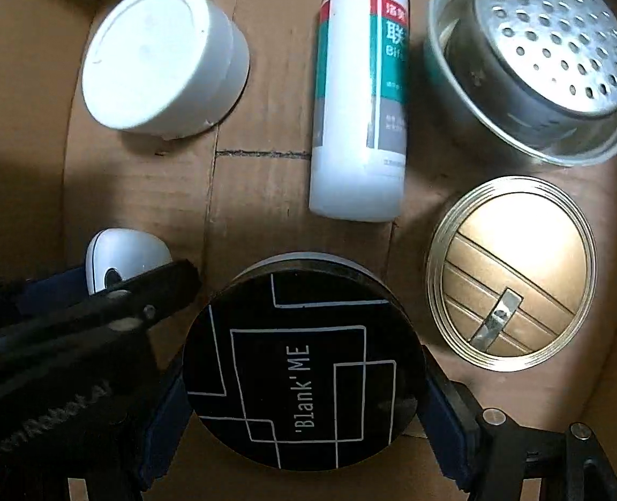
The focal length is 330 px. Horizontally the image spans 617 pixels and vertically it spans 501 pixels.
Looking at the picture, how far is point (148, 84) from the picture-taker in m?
0.108

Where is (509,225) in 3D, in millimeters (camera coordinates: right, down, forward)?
(70, -9, 99)

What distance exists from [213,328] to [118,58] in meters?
0.122

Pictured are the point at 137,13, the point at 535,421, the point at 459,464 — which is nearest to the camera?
the point at 459,464

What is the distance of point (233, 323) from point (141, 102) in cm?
9.3

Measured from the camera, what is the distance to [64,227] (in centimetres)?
17.5

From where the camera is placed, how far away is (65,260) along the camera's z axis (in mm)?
178

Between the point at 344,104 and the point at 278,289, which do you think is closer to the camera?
the point at 278,289

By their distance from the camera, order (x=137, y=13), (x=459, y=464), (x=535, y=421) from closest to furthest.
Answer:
(x=459, y=464)
(x=137, y=13)
(x=535, y=421)

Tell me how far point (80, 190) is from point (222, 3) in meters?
0.146

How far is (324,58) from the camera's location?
0.109 metres

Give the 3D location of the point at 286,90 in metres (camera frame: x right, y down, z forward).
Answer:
(-0.010, -0.075, 0.140)

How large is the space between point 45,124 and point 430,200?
0.222m

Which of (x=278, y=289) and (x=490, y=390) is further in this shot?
(x=490, y=390)

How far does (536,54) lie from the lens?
6.4cm

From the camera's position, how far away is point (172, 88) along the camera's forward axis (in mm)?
106

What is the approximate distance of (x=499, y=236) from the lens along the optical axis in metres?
0.100

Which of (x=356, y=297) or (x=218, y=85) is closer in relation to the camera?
(x=356, y=297)

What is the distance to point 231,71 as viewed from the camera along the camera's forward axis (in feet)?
0.413

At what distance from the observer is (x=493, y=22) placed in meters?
0.065

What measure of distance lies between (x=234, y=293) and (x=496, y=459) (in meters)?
0.079

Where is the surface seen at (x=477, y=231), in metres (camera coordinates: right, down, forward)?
(0.058, -0.007, 0.102)

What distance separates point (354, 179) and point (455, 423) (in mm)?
84
